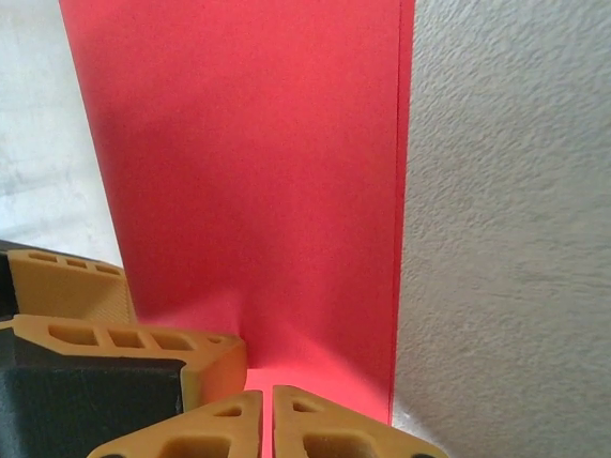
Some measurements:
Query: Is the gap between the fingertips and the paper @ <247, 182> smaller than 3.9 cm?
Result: No.
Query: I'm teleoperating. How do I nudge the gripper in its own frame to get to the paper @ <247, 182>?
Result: Left by 0.6 cm, up by 4.2 cm, forward by 3.1 cm.
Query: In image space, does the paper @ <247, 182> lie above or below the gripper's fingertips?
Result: Above.
